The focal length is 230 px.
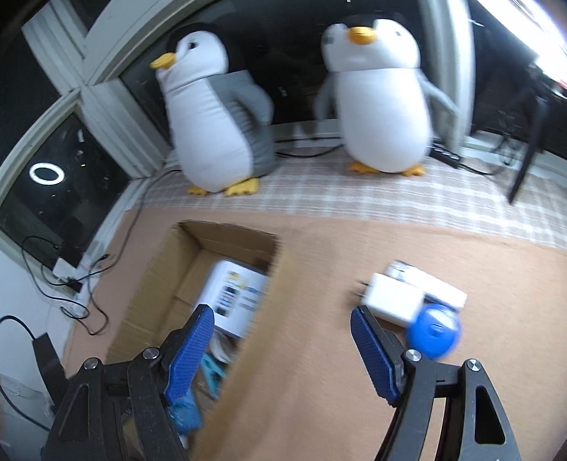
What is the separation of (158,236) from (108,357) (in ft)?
0.809

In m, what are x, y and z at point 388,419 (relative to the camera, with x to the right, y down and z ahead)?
(0.092, 0.160, 0.129)

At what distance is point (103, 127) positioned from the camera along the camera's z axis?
419mm

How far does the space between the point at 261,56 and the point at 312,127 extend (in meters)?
0.161

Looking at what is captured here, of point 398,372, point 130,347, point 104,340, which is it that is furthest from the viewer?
point 104,340

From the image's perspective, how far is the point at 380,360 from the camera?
0.068 m

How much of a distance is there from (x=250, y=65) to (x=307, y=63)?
0.102 metres

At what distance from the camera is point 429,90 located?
7.32 inches

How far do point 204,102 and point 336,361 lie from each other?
35.2 centimetres

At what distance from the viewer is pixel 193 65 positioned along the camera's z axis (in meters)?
0.234

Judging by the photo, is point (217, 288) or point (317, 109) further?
point (317, 109)

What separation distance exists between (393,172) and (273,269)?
0.215m

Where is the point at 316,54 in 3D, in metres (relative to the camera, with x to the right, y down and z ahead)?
(0.051, -0.279, 0.276)

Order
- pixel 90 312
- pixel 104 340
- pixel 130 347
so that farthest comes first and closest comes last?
pixel 90 312 → pixel 104 340 → pixel 130 347

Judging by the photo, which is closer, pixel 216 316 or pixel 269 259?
pixel 216 316

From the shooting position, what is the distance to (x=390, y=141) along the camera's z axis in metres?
0.233

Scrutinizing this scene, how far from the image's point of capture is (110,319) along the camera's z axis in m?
0.312

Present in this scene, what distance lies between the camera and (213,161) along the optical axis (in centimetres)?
32.6

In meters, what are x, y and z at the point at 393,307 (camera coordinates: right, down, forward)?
(0.094, 0.064, 0.170)

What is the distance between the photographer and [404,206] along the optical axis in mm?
250

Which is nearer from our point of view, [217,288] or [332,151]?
[217,288]

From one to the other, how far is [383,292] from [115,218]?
25.51 inches

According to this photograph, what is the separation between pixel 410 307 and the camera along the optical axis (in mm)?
165
